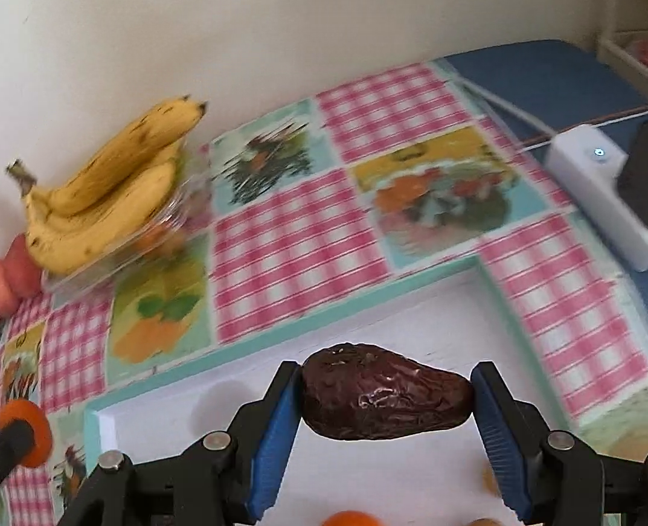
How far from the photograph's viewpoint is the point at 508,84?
1.013ft

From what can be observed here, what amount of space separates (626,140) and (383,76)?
0.255 m

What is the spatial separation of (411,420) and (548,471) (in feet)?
0.152

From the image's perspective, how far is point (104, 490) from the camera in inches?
2.21

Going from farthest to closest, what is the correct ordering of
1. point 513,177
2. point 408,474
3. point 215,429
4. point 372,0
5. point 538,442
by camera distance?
point 372,0, point 513,177, point 215,429, point 408,474, point 538,442

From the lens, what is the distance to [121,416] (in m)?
0.240

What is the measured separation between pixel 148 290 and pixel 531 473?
0.314m

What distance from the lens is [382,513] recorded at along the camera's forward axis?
16.3 centimetres

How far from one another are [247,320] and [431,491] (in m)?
0.158

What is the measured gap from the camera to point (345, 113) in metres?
0.343

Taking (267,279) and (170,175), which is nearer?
(267,279)

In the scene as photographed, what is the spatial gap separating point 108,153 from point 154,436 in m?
0.226

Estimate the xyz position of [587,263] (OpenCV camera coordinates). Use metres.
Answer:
(0.165, -0.001, 0.191)

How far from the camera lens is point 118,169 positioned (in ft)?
0.910

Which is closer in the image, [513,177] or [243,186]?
[513,177]

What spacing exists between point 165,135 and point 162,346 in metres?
0.164

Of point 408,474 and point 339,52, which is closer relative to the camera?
point 408,474

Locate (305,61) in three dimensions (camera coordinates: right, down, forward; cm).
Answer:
(-2.6, -21.1, 35.0)

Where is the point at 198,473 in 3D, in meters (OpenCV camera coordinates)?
(-0.027, 0.042, 0.064)

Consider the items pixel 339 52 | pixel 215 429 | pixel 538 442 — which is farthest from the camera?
pixel 339 52

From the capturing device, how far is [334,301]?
233mm

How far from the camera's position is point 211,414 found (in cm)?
22.1

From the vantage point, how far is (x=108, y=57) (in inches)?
11.54
